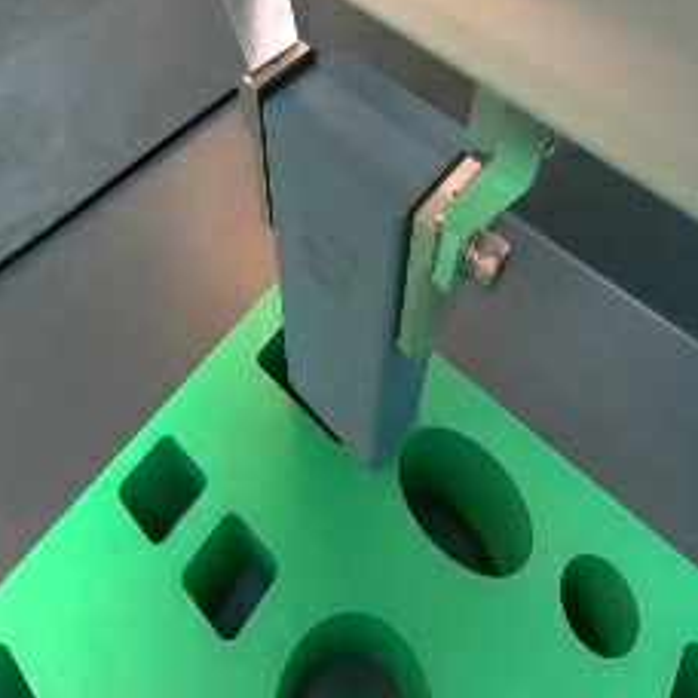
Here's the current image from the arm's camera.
| farther item, the spot at pixel (x=488, y=84) vs the spot at pixel (x=390, y=371) | The spot at pixel (x=390, y=371) |
| sensor-to-spot at pixel (x=534, y=289) distance | 30.2cm |
| the spot at pixel (x=228, y=359) depth value | 21.1cm |
| estimated depth of the spot at pixel (x=690, y=283) | 27.6cm |
